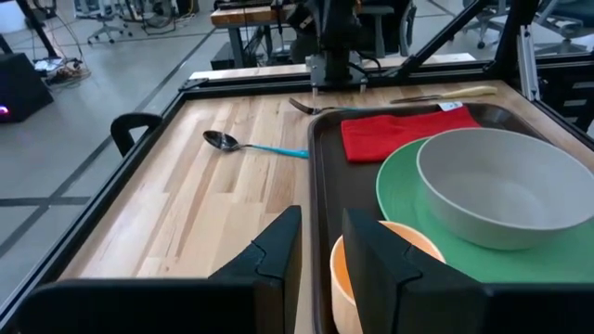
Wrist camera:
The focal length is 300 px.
Are the gripper and the tan cup aligned to within 5 cm? True or false?
Answer:
False
How much left-right adjustment before the fingers are lined up with the green plate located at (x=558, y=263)? Use centimeters. Use signs: + is right.
Answer:
25.6
Tell me the up/down offset of the green plate relative to the end effector's line of sight in the wrist image. Use centimeters. Positive means up.
Answer:
-13.9
In the left-right direction, how far is the white bowl located at (x=510, y=186) from the fingers? Use centimeters. Count right as positive.
Answer:
26.2
Does the TCP fall short of the white bowl located at (x=510, y=186) after 60 cm along its heading? True or false?
Answer:
False
